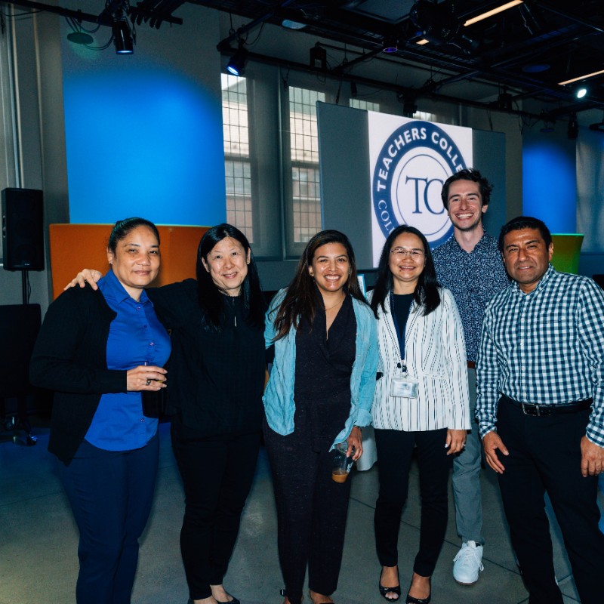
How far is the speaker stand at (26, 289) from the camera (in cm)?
523.8
